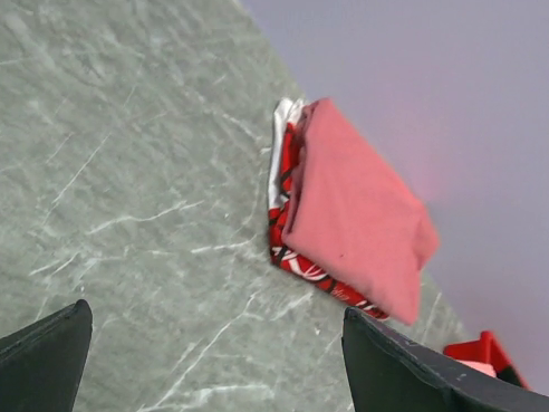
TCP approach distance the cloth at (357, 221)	29.1 cm.
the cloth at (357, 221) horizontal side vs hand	Right.
